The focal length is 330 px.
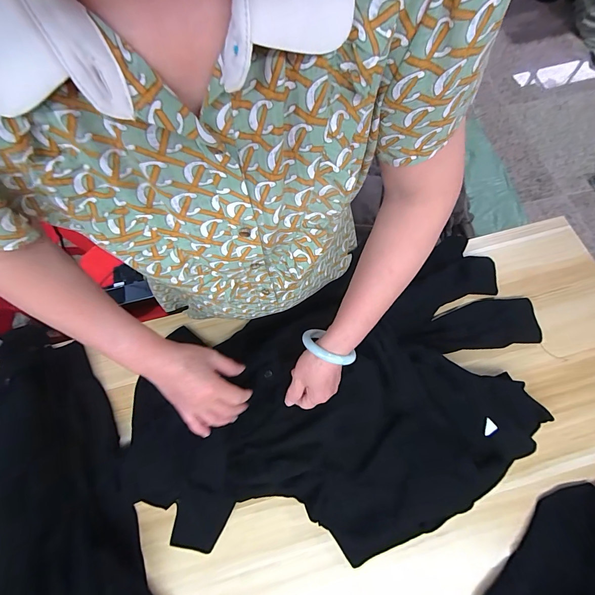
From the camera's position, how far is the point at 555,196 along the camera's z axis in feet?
5.276

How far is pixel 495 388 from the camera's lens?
1.580ft

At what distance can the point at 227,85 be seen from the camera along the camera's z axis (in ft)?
0.553

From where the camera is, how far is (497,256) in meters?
0.632

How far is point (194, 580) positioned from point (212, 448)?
0.198 m

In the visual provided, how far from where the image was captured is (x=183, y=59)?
174 mm

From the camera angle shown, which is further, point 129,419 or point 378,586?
point 129,419

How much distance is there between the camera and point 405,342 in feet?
1.564

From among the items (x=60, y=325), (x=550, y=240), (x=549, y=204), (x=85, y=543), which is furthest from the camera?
(x=549, y=204)

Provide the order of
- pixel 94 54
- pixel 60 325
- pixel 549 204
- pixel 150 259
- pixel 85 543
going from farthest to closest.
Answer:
1. pixel 549 204
2. pixel 85 543
3. pixel 60 325
4. pixel 150 259
5. pixel 94 54

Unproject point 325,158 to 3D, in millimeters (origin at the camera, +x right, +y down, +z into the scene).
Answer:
(19, -95, 224)

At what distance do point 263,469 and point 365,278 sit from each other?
0.984 feet

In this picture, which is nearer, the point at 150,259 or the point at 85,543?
the point at 150,259

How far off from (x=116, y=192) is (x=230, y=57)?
11.9cm

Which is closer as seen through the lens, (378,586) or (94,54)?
(94,54)

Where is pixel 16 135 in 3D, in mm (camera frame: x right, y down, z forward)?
(-156, -89, 182)

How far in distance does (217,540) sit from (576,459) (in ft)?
1.822

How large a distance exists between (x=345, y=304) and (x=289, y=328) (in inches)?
6.92

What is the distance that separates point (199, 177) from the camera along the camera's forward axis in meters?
0.228

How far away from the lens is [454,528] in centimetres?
46.9

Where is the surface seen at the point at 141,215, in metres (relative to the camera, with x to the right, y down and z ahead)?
(-0.113, -0.060, 0.240)

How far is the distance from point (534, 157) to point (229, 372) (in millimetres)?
2053

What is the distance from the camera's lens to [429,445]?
46.9cm
